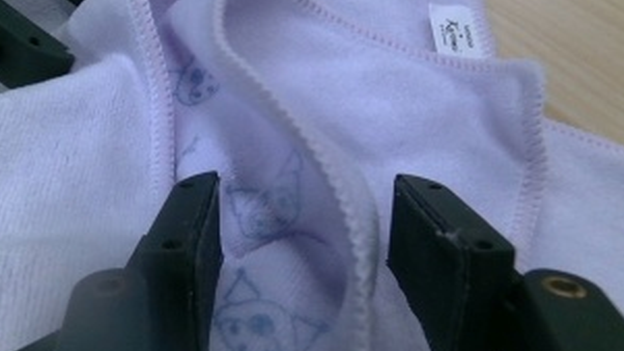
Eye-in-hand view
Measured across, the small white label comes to 0.017 metres.
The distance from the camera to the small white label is 0.173 metres.
